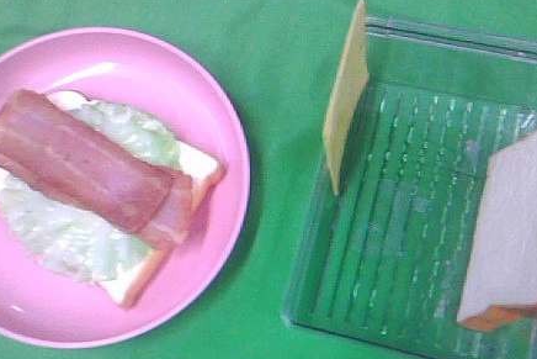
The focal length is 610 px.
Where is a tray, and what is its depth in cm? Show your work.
Location: (453, 95)
Endpoints: (406, 352), (485, 33)
Span in pixels = sqrt((485 - 406)^2 + (352 - 33)^2) = 329 px
Actual span: about 19.7 cm
Depth = focal length * actual span / span in pixels = 610 * 19.7 / 329 = 36.5 cm
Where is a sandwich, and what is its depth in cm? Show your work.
Location: (97, 188)
Endpoints: (39, 262), (133, 107)
Span in pixels = sqrt((133 - 39)^2 + (262 - 107)^2) = 181 px
Actual span: about 11.4 cm
Depth = focal length * actual span / span in pixels = 610 * 11.4 / 181 = 38.4 cm
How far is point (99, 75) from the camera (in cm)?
42.2
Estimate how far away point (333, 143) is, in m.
0.347
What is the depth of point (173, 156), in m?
0.383
